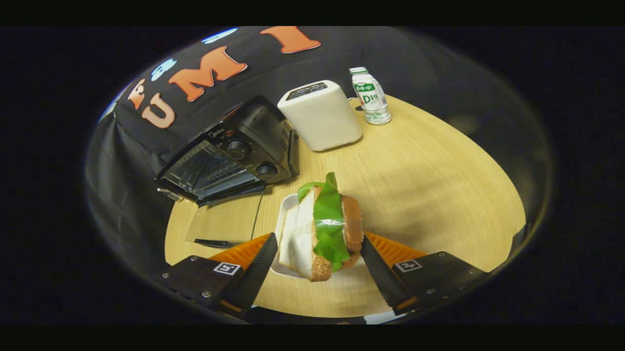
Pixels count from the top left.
(1) Guess how far the spot at (390, 255) is from the lens. I need it in inches.
Solution: 3.6 inches
(2) Which one's further back, the spot at (418, 208) or the spot at (313, 178)?
Solution: The spot at (313, 178)
(3) If you measured straight from the spot at (390, 255) to the spot at (353, 170) with a ruler, what would you get? I need it in inches.
Solution: 8.2 inches
(4) Who's farther from the camera here, the spot at (371, 293) or the spot at (362, 92)?
Solution: The spot at (362, 92)
(5) Compared with the spot at (353, 170), is the spot at (227, 105) farther from the camera?
Solution: Yes
